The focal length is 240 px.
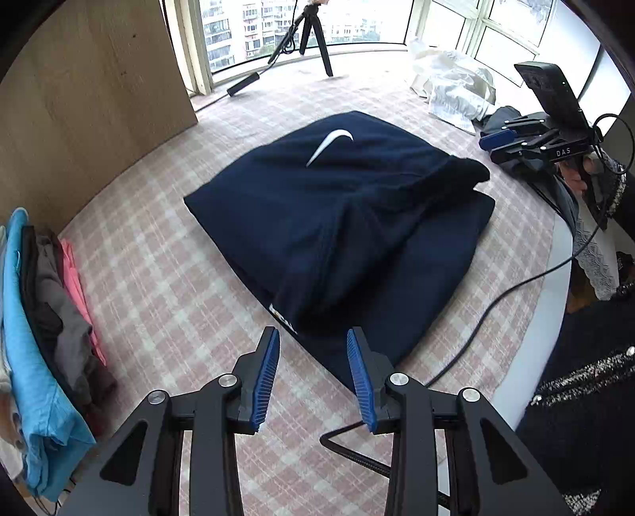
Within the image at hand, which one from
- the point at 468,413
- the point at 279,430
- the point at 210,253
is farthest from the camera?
the point at 210,253

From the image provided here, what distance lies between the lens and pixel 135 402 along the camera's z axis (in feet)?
0.495

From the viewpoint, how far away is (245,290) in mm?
202

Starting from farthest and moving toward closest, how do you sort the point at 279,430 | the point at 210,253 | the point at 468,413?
1. the point at 210,253
2. the point at 279,430
3. the point at 468,413

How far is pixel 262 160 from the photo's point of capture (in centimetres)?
23.8

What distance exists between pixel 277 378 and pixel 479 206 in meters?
0.284

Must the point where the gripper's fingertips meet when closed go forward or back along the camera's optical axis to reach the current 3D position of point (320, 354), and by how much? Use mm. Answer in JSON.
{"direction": "forward", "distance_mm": 47}

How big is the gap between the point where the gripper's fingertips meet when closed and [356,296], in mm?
72

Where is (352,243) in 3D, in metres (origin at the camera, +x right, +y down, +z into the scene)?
(0.031, -0.022, 0.192)

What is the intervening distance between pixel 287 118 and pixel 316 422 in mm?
388

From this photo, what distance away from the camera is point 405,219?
8.65 inches

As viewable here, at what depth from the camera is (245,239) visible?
20.0cm

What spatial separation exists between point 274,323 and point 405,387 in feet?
0.447

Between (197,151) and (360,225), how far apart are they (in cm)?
25.7

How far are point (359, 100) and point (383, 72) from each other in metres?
0.204

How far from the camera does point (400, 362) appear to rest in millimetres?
181

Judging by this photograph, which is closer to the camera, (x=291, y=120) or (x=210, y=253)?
(x=210, y=253)

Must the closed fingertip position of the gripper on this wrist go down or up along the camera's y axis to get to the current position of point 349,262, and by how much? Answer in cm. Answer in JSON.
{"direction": "up", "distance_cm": 4.1}

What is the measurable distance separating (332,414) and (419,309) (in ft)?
0.359

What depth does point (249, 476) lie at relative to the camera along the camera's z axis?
13.9 cm

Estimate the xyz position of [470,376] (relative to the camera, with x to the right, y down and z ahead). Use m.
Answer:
(0.144, 0.098, 0.176)

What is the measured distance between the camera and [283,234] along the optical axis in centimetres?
20.1

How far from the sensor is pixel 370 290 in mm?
195

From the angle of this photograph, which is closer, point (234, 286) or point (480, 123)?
point (234, 286)

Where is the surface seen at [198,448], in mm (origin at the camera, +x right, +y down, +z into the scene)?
(-30, 45, 45)

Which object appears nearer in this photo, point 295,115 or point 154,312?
point 154,312

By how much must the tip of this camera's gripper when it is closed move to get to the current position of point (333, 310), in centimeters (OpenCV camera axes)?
(1.5, -0.3, 5.7)
